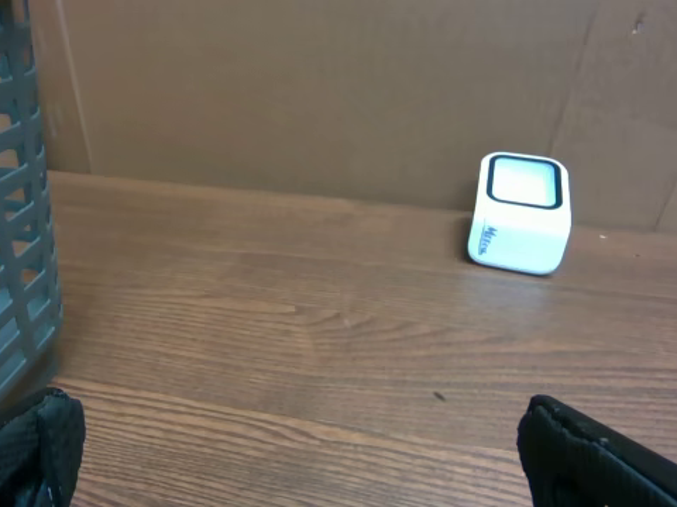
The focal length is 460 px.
Let me know whether the white barcode scanner exceeds 0.15 m in width. Yes or no?
No

Estimate depth: the white barcode scanner. Give it in m.
The white barcode scanner sits about 0.444 m away.

